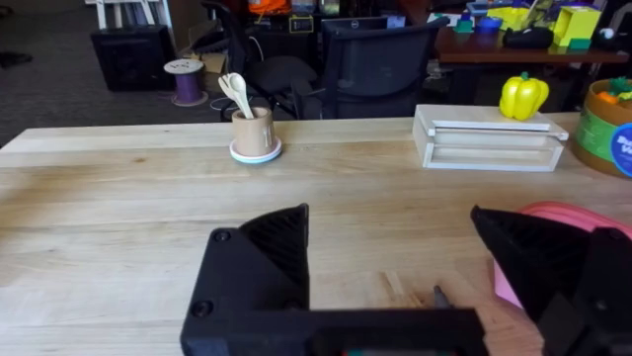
- How much greater is the camera distance to pixel (187, 62) than to pixel (69, 295), in m? Number only.
= 2.19
- Give me the depth of the point at (558, 210). (in m) Number only.
= 0.32
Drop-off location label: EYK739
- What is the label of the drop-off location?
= The drop-off location label is EYK739.
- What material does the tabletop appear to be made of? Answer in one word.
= Wood
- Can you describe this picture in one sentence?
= A black two-fingered gripper is held over a light wooden table with a cup of wooden utensils, a white box with a yellow toy pepper on top, a round container and a pink object, with office chairs behind.
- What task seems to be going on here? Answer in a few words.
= Tabletop object manipulation with a gripper
